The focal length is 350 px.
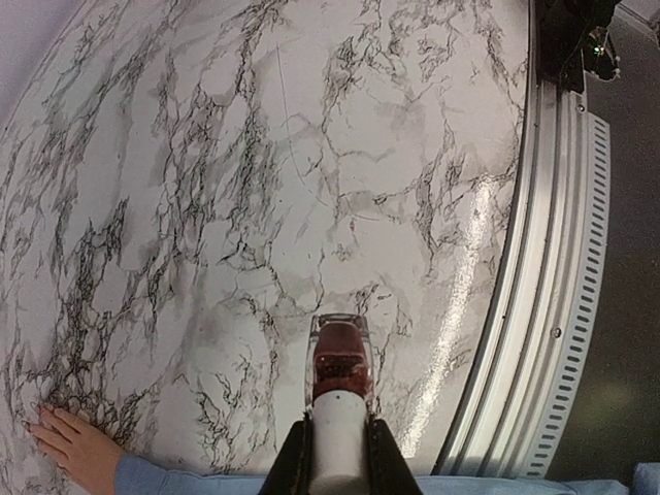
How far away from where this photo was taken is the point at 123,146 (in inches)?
13.13

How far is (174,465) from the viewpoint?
0.930 feet

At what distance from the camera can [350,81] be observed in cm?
33.7

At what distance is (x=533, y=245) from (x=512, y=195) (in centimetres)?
5.5

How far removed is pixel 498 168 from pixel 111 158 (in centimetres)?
42.2

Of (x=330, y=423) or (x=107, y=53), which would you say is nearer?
(x=330, y=423)

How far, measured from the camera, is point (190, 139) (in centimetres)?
33.2

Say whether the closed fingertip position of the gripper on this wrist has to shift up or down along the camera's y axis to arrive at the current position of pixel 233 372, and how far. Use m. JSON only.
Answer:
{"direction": "down", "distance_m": 0.055}

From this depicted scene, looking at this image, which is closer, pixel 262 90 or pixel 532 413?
pixel 532 413

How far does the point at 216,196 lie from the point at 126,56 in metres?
0.267

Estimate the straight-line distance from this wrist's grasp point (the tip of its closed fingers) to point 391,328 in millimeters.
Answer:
214

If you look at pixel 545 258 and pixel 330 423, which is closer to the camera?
pixel 330 423

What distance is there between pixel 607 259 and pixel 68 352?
61.3cm

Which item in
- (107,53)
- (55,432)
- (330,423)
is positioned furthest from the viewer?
(107,53)

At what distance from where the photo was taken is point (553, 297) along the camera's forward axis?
0.303m

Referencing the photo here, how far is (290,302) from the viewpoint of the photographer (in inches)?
12.04

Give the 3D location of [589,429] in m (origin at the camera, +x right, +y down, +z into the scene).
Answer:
(0.279, 0.193, 0.281)

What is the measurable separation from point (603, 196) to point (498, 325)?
20.8cm

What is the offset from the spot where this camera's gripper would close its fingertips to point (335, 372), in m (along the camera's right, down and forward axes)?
(-0.001, -0.019, 0.005)

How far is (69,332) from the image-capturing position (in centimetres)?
30.4

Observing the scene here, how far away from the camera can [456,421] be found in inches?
11.34

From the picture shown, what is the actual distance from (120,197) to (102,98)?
0.504 ft

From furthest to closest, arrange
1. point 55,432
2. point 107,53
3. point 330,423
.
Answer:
point 107,53
point 55,432
point 330,423

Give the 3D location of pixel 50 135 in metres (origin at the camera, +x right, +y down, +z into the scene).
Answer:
(-0.387, -0.160, 0.342)

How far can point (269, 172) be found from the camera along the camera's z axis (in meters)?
0.324

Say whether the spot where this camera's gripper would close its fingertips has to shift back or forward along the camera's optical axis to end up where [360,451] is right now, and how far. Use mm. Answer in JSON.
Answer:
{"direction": "back", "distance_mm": 20}

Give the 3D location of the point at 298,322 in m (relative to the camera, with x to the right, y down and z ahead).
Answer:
(-0.033, 0.060, 0.303)
